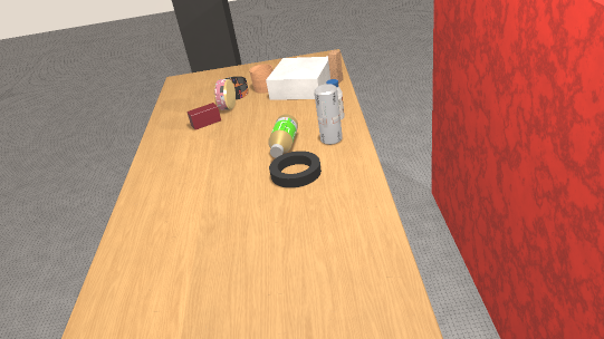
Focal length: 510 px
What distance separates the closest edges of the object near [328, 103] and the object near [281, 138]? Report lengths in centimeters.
5.9

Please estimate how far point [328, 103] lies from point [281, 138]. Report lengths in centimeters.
13.4

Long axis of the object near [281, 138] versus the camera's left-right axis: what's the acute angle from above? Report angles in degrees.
81

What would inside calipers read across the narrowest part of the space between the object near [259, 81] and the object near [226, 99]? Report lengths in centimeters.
6.9

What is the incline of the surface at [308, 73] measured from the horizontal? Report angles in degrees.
1

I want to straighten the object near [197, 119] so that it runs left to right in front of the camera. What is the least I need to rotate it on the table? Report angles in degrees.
28

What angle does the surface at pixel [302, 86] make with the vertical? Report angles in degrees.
0

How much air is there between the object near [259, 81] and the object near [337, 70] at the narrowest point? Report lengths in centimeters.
16.8

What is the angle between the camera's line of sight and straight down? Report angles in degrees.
58

